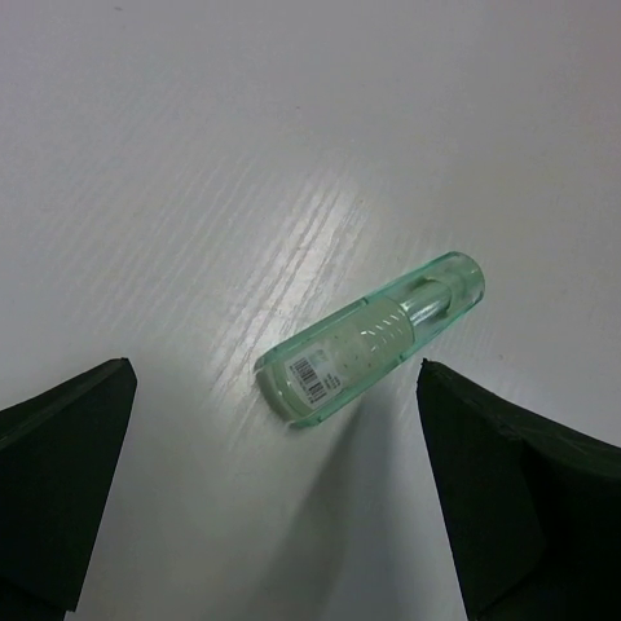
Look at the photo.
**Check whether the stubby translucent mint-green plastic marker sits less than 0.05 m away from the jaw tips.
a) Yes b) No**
a) Yes

